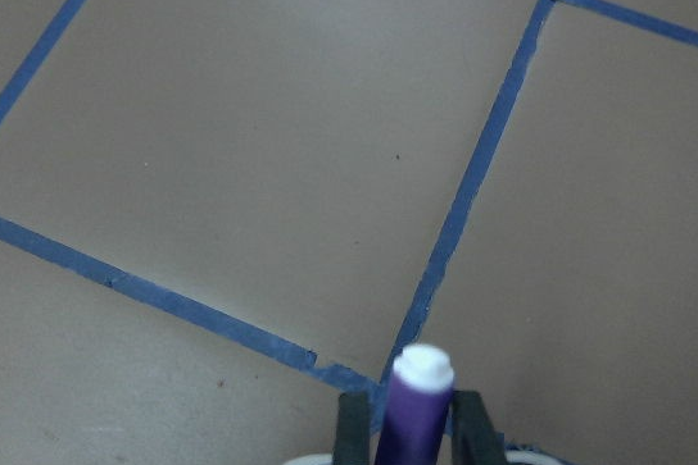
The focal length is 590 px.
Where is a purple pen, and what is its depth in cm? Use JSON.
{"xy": [421, 379], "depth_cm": 14.6}
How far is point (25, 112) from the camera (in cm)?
31.7
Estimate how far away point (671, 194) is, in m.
0.297
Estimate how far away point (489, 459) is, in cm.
12.2
